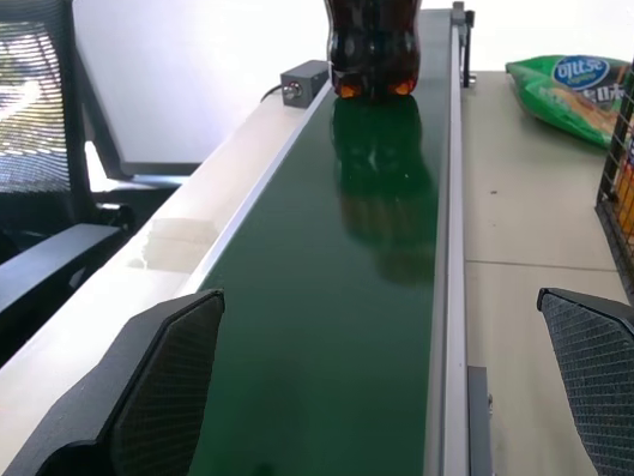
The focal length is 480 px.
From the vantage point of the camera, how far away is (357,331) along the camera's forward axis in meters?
0.135

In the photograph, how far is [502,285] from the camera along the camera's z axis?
0.251 m

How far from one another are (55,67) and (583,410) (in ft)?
2.347

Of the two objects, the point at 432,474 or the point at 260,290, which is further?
the point at 260,290

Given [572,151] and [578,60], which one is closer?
[572,151]

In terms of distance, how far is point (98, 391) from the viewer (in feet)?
0.205

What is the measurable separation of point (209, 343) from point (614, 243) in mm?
263

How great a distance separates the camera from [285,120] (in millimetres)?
480

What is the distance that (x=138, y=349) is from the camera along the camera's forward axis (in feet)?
0.228

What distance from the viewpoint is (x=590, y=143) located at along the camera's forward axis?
384mm

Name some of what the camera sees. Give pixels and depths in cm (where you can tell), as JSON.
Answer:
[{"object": "conveyor", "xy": [351, 329]}, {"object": "cola bottle", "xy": [372, 29], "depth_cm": 28.3}]

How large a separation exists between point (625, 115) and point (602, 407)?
0.841 ft

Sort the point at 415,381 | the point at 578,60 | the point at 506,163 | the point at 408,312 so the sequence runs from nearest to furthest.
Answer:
the point at 415,381 → the point at 408,312 → the point at 506,163 → the point at 578,60

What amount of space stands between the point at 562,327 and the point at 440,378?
0.125 feet

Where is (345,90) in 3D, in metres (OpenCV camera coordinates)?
(0.019, -0.096, 0.311)

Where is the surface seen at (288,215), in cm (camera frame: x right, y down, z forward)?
(-1.2, -0.9, 19.6)

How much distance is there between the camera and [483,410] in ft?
0.373

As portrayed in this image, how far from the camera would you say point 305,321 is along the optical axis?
0.139 m
